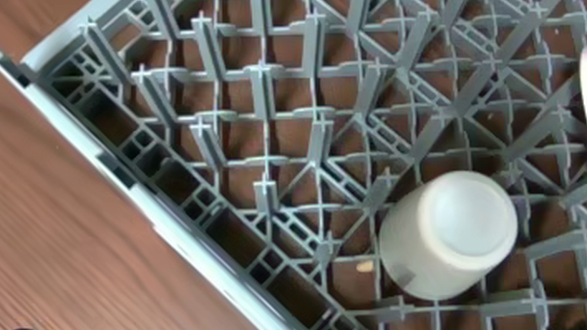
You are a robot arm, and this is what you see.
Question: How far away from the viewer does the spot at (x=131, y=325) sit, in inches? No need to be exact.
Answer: 15 in.

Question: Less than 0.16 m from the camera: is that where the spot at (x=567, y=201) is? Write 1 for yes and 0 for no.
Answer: 0

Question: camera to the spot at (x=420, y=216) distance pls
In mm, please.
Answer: 298 mm.

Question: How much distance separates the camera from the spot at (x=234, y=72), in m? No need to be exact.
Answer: 0.44 m.

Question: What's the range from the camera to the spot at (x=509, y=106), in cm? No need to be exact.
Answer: 43 cm.

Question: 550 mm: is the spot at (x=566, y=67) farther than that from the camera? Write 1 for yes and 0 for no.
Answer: 0

